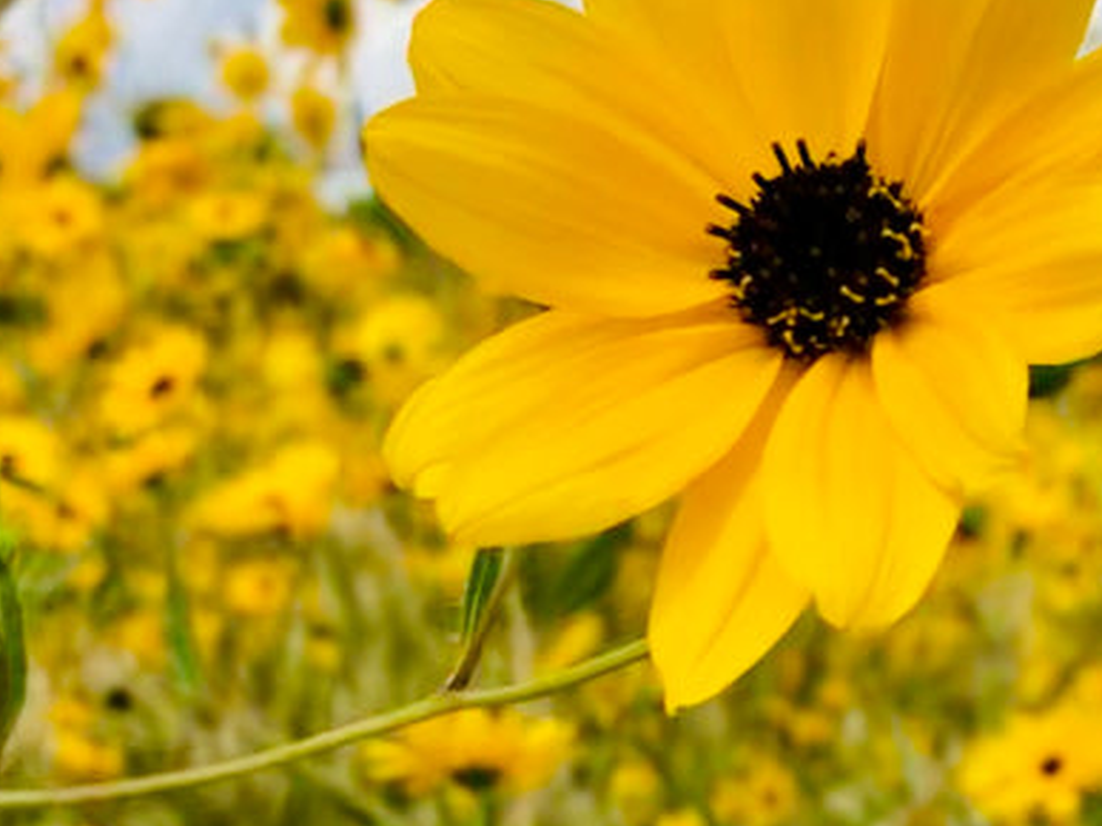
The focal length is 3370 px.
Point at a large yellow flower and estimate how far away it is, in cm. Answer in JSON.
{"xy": [804, 209], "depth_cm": 24.9}
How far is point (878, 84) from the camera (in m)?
0.243
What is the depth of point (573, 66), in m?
0.244
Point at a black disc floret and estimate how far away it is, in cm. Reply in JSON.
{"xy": [821, 252], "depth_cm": 25.0}
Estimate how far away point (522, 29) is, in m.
0.241
